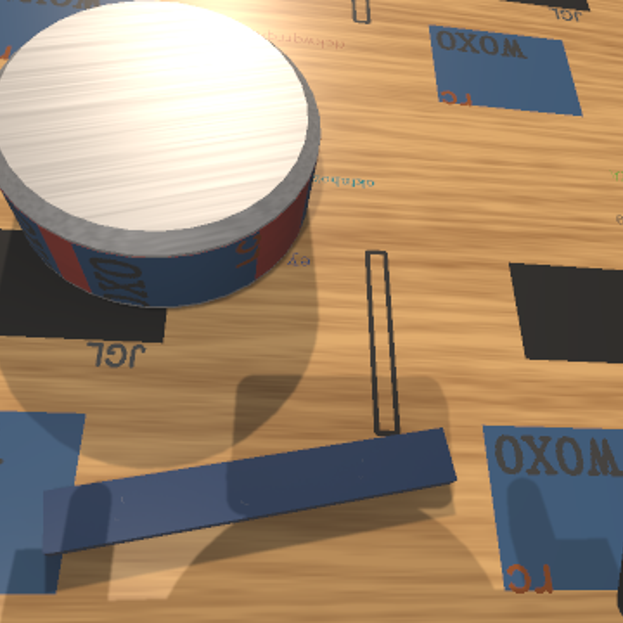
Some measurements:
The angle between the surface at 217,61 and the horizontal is 0 degrees.
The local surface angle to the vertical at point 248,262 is 0 degrees.
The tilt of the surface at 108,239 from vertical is 45 degrees.
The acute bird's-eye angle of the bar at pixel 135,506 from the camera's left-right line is 11 degrees.
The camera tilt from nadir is 27 degrees.
